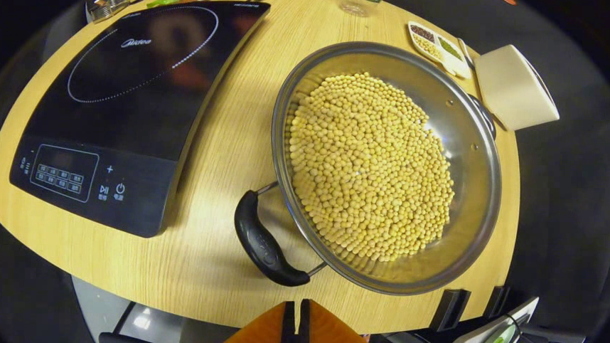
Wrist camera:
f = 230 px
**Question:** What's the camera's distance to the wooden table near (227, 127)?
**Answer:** Somewhere near 20.7 centimetres.

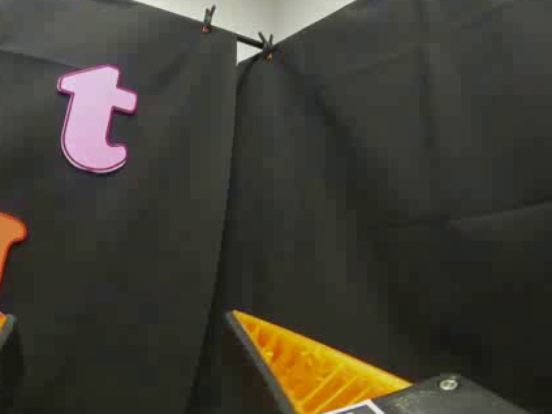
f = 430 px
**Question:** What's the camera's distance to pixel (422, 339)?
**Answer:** Somewhere near 62.4 centimetres.

